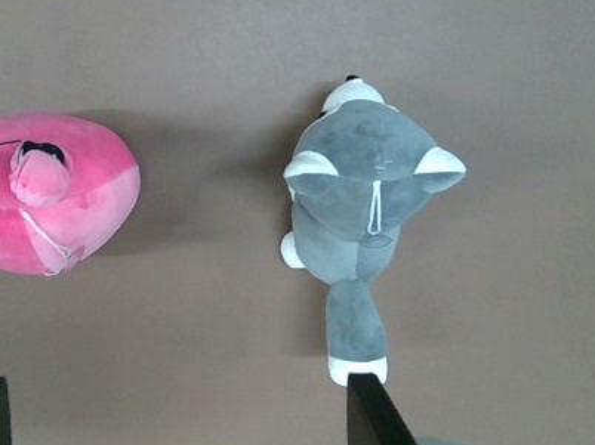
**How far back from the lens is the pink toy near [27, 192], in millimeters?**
404

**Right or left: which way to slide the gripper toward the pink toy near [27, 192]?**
left

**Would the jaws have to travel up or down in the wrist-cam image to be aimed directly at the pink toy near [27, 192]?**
up

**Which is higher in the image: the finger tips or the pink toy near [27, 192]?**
the pink toy near [27, 192]

